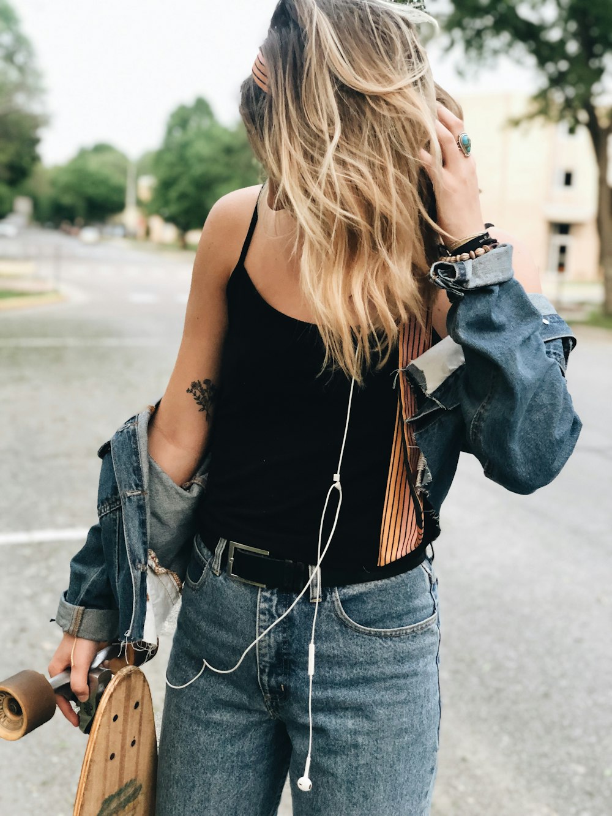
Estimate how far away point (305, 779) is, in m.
1.283
